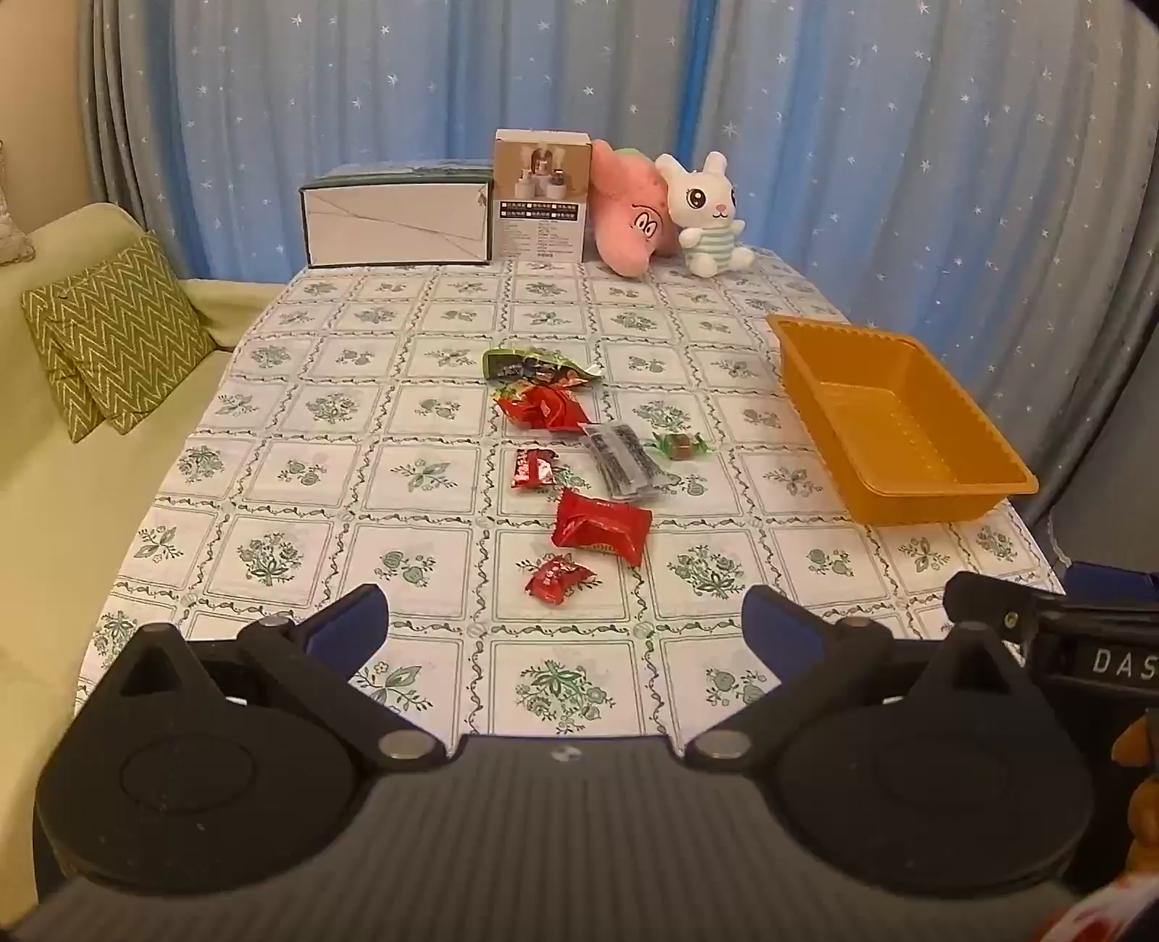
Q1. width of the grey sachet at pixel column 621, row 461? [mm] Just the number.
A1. 41

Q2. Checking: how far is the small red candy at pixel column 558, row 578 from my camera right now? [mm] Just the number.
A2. 327

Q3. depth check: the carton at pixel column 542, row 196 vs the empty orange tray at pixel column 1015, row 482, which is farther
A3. carton

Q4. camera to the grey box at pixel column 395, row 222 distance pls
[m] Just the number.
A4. 0.677

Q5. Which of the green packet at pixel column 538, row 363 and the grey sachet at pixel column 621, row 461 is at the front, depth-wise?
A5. grey sachet

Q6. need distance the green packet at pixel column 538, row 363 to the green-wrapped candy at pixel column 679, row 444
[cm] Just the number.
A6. 15.0

